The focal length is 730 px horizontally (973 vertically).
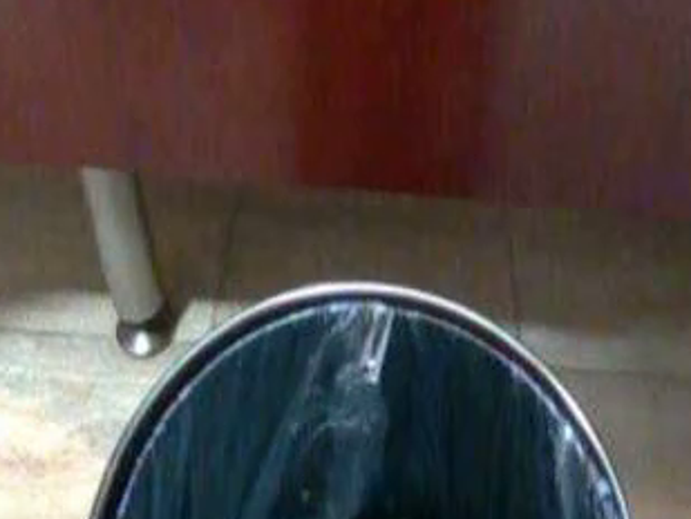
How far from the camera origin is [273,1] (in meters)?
0.46

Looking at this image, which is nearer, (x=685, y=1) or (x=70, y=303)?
(x=685, y=1)

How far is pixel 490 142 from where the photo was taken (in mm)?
506

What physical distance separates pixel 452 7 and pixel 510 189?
11.9 centimetres

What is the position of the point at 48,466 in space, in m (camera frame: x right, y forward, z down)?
(-0.260, 0.636, 0.136)

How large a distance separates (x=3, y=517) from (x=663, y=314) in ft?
2.08

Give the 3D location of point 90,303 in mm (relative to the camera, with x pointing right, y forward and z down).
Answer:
(-256, 740, 34)

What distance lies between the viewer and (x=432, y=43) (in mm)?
471

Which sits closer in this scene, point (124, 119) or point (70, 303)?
point (124, 119)

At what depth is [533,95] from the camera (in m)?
0.48

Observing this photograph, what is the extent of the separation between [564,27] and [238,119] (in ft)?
0.72

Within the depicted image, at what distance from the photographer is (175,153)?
536 mm

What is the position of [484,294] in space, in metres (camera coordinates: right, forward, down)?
(0.143, 0.749, 0.028)

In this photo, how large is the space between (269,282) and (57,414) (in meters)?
0.23

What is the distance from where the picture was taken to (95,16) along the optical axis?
48.1cm

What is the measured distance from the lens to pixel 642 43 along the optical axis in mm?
458

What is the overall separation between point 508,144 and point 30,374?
471mm

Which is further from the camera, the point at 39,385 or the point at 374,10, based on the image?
the point at 39,385

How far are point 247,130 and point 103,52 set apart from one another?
100mm

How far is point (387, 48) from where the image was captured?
475 mm

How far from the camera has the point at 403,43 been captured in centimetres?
47.3
